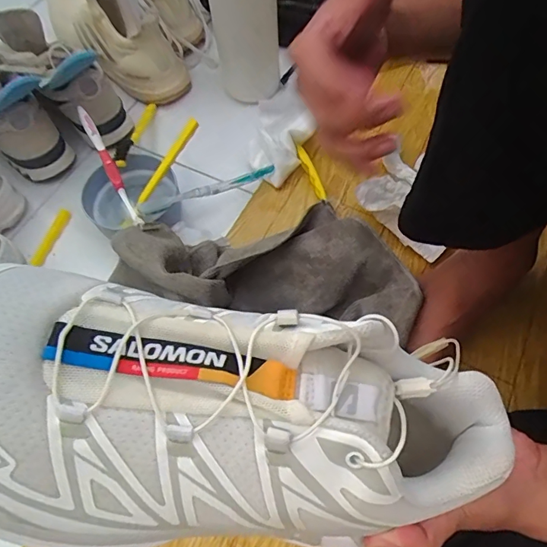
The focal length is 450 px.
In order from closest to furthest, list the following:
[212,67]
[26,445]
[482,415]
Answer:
[26,445], [482,415], [212,67]

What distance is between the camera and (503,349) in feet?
1.579

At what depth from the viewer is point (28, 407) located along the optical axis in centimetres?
15.6

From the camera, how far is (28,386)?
0.518 feet

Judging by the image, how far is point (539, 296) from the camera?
1.648 ft

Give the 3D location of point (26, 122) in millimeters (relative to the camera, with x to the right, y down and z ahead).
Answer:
(-294, -180, 555)

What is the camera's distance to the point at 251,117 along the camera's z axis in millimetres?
722

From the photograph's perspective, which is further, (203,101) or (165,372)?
(203,101)

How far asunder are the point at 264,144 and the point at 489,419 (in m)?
0.472

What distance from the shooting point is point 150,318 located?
6.97 inches

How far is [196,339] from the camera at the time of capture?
176 millimetres

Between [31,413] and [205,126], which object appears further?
[205,126]

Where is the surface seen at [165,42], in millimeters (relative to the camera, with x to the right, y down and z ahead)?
(-154, -331, 660)

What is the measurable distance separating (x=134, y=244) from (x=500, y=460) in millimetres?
397

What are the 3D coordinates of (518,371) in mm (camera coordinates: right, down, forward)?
(263, 105, 474)

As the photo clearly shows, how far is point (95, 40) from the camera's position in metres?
0.645

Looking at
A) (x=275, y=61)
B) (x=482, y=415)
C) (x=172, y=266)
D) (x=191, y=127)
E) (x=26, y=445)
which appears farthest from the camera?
(x=275, y=61)

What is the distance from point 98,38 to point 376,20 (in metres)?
0.492

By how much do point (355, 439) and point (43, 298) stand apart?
4.95 inches

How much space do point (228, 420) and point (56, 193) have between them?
0.546 metres

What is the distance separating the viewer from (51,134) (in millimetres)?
588

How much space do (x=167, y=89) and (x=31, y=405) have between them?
0.589 meters

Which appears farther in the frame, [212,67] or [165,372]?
[212,67]
